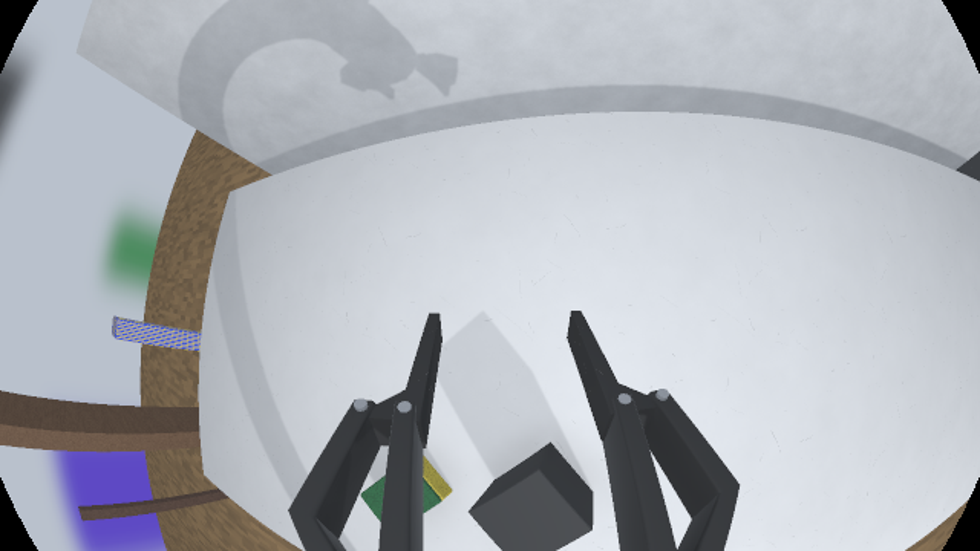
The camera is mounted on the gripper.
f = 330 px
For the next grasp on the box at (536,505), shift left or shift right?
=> right
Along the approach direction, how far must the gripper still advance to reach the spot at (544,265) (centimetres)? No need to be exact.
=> 17 centimetres from the fingertips.
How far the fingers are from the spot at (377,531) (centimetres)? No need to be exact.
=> It measures 36 centimetres.
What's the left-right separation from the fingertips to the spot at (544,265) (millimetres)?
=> Something like 50 millimetres right.
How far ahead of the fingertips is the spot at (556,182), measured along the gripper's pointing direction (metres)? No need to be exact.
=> 0.22 metres in the pointing direction.
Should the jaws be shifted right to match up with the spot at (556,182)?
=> Yes
